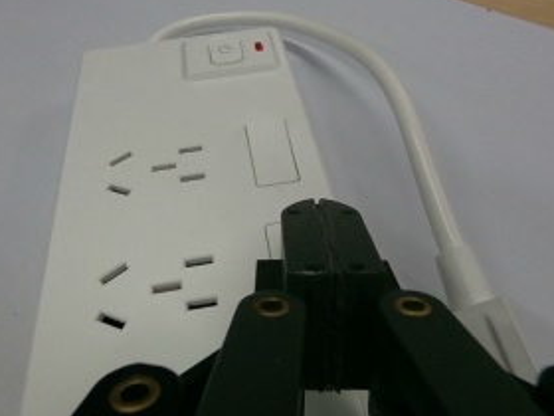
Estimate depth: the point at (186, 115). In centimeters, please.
15.5 centimeters
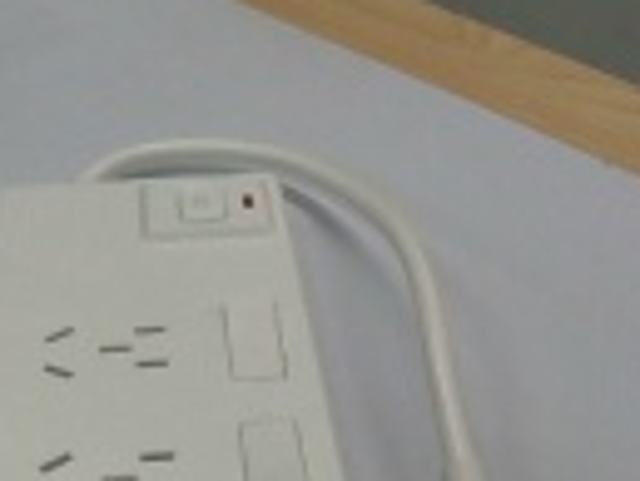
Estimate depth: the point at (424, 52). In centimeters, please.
50.3 centimeters
